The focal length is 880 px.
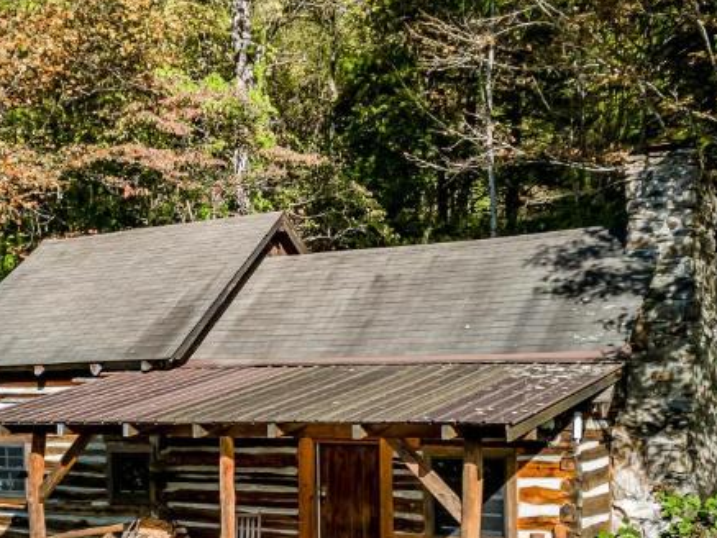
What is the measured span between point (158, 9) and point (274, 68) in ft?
11.0

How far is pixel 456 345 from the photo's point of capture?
1118cm

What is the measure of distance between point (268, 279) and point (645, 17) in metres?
9.31

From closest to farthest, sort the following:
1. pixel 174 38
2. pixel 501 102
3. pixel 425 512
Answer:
1. pixel 425 512
2. pixel 174 38
3. pixel 501 102

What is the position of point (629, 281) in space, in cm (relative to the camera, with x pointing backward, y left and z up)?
(-1156, -338, -19)

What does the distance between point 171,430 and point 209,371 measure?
2.68 meters

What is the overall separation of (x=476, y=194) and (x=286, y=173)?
8.39 m

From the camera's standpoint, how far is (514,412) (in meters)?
7.88

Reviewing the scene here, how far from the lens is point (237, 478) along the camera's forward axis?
1198 centimetres

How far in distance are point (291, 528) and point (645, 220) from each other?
6302 mm

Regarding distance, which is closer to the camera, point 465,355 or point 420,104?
point 465,355

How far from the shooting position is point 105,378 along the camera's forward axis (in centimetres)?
1209

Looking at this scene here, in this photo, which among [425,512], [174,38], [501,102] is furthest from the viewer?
[501,102]

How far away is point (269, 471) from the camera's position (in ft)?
38.1

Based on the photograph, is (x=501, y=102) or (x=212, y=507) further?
(x=501, y=102)

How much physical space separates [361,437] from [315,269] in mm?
6038

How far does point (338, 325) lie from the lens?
1240 cm

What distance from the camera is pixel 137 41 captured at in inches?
823

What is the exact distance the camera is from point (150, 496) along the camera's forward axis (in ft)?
39.4

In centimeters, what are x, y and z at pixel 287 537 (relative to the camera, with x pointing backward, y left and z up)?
(-1137, 94, -356)

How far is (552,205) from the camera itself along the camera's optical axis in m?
25.2

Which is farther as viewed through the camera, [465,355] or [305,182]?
[305,182]

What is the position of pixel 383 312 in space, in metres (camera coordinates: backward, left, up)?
(-12.40, -0.32, -0.63)
